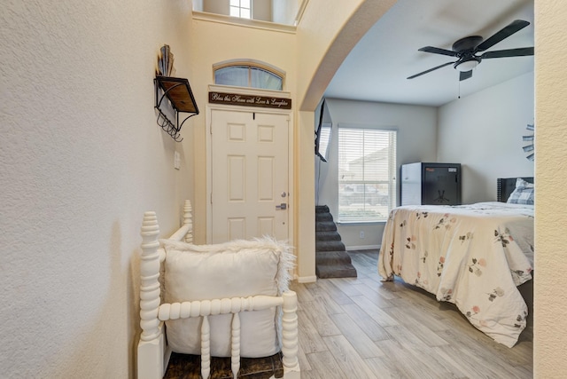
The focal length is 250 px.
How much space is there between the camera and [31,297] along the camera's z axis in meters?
0.48

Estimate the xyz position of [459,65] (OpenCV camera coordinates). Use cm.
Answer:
(206, -145, 291)

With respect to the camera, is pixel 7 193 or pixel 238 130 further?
pixel 238 130

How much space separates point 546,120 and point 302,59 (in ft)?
8.74

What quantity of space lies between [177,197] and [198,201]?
840 millimetres

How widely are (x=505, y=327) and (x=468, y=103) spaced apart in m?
4.15

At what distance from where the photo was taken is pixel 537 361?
628mm

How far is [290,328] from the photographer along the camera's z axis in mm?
938

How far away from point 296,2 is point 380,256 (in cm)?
340

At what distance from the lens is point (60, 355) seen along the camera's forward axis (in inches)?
22.1

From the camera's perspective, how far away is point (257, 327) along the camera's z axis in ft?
3.19

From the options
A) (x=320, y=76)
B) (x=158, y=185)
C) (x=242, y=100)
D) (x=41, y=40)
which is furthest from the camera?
(x=242, y=100)

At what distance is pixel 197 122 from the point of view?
283 centimetres

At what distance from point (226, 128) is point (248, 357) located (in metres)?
2.43

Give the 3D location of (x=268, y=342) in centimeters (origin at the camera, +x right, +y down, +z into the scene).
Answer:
(-6, 61, 99)

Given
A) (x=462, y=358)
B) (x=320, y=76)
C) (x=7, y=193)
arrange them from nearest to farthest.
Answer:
(x=7, y=193), (x=462, y=358), (x=320, y=76)

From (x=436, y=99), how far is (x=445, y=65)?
215 cm

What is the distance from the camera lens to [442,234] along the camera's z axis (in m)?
2.41

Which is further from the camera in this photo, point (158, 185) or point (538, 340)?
point (158, 185)

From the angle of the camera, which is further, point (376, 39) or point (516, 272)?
point (376, 39)

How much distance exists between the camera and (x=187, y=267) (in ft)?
3.10

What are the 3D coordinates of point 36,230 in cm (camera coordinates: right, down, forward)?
(-50, 8, 50)

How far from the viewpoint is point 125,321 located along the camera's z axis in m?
0.91
